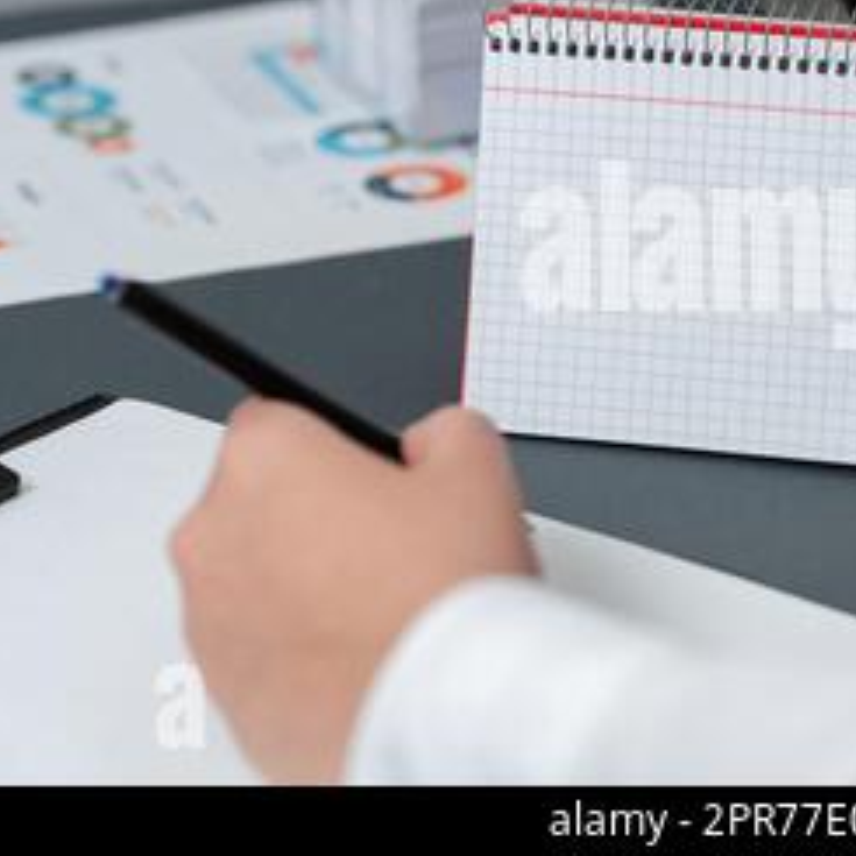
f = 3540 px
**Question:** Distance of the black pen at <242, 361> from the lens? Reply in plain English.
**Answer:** In this image, the depth of the black pen at <242, 361> is roughly 76 cm.

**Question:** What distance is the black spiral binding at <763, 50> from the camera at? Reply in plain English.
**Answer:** The distance between the lens and the black spiral binding at <763, 50> is 86 cm.

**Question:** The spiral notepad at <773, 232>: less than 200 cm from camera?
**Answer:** yes

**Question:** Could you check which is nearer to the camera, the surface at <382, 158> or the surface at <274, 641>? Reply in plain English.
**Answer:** For the surface at <382, 158> versus the surface at <274, 641>, closer to the camera is the surface at <274, 641>.

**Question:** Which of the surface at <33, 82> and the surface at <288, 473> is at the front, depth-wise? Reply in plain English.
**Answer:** For the surface at <33, 82> versus the surface at <288, 473>, closer to the camera is the surface at <288, 473>.

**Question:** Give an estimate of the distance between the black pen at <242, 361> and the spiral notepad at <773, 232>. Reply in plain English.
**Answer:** The straight-line distance between the black pen at <242, 361> and the spiral notepad at <773, 232> is 16 cm.

